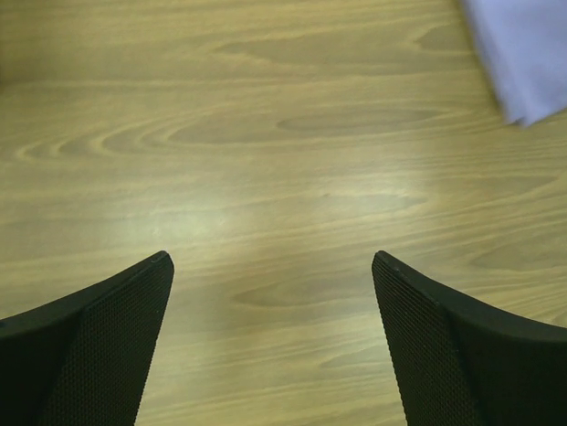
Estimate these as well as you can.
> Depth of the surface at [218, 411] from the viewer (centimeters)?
About 30.1 cm
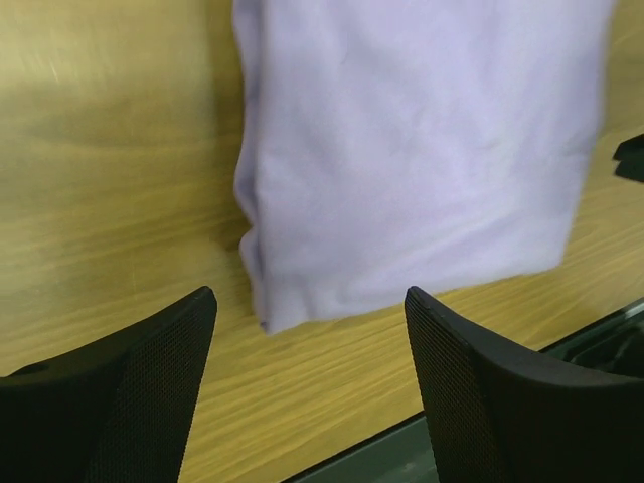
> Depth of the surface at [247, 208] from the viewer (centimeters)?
About 19.0 cm
